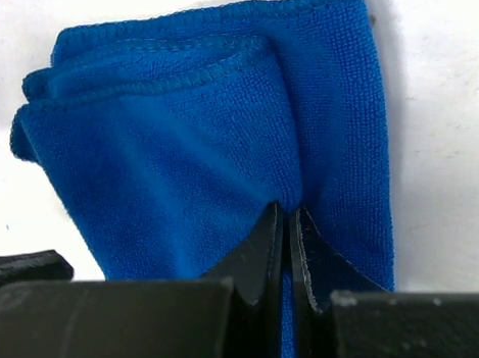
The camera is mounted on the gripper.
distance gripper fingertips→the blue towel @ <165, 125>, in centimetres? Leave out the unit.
5.5
